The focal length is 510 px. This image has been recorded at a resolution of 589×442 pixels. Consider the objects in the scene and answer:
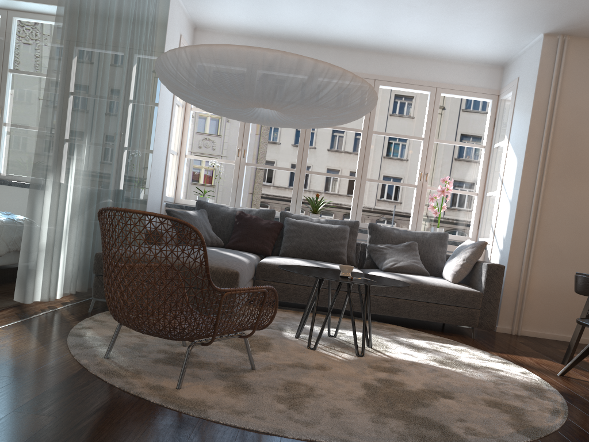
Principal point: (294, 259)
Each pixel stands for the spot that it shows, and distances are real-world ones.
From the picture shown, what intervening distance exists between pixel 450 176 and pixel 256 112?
5316cm

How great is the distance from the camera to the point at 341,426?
6.32 ft

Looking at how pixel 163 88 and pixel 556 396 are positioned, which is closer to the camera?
pixel 556 396

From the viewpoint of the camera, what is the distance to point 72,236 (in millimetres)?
3388

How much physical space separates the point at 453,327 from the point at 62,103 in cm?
369

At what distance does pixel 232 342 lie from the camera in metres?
3.01

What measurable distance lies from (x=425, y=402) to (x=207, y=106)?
232cm

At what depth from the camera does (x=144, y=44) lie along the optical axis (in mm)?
4223

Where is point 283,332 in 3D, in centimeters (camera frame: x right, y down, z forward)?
(-8, 50, 346)

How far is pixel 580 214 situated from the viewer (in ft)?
15.6

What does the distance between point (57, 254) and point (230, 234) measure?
203cm

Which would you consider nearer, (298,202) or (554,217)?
(554,217)

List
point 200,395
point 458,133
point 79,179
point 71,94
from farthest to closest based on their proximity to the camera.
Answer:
1. point 458,133
2. point 79,179
3. point 71,94
4. point 200,395

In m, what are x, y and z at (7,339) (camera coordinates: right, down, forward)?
(-1.41, 0.40, 2.50)

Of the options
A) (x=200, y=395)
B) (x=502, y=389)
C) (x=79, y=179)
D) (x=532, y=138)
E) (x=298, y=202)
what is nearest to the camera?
(x=200, y=395)

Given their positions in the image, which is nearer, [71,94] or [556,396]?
[556,396]

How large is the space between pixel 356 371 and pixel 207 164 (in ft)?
204

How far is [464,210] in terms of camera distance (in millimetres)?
52840

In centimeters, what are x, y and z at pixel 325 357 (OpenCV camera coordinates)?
(18, 56, 294)

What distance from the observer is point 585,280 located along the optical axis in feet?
10.1

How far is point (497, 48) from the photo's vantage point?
514cm

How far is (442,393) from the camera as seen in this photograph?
2.54 metres

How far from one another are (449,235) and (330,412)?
411 cm
